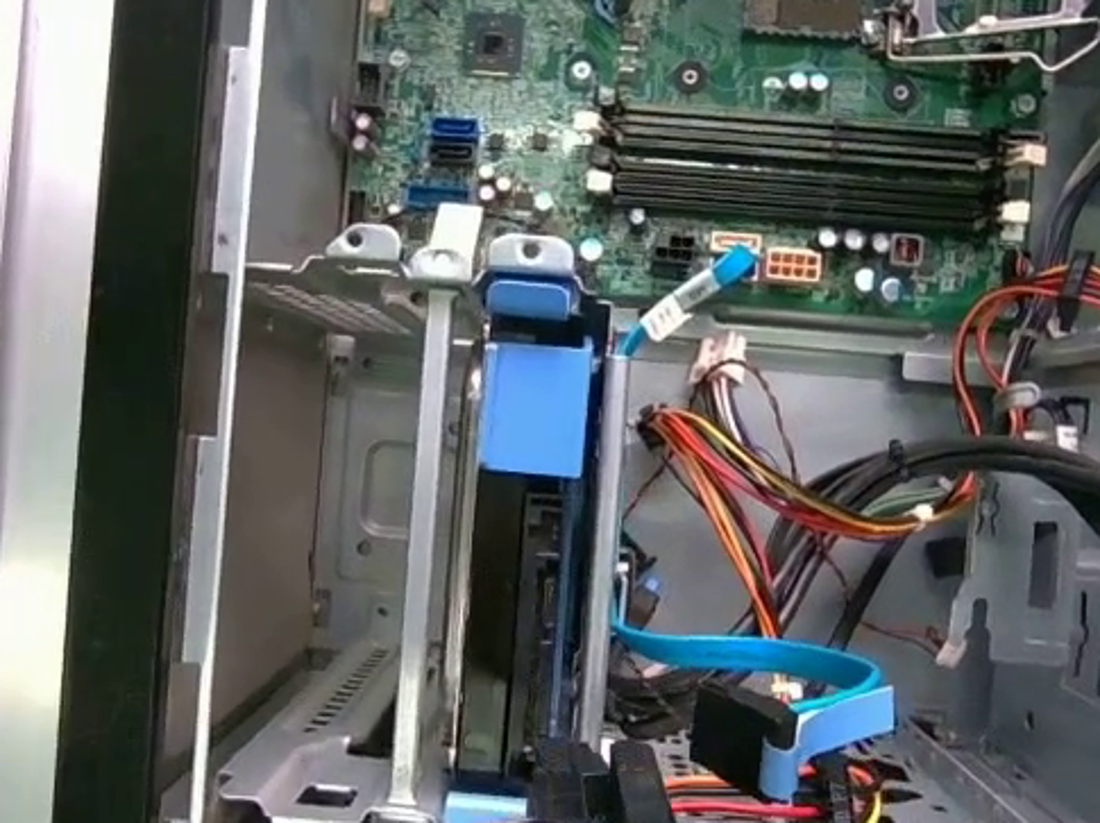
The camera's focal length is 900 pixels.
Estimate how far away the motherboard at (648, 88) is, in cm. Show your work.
True size ≈ 24.4 cm
Opposite edges: (358, 81), (1040, 99)
Size in pixels = √((1040 − 358)² + (99 − 81)²) = 682 px
Distance = focal length × true size / size in pixels = 900 × 24.4 / 682 = 32.2 cm
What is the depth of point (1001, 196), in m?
0.303
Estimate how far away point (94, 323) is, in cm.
17.0
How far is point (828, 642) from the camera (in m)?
0.332
